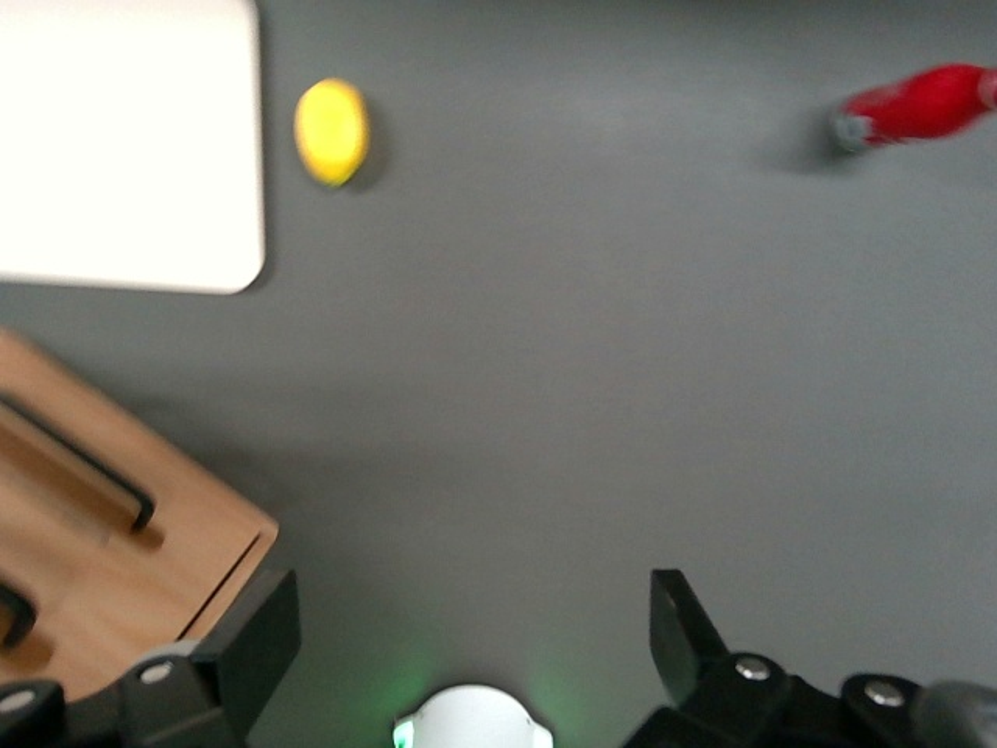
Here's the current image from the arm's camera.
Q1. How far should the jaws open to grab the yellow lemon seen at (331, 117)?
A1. Approximately 0.062 m.

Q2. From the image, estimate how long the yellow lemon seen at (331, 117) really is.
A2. Approximately 0.087 m.

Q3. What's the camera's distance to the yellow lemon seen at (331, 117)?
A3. Approximately 0.506 m.

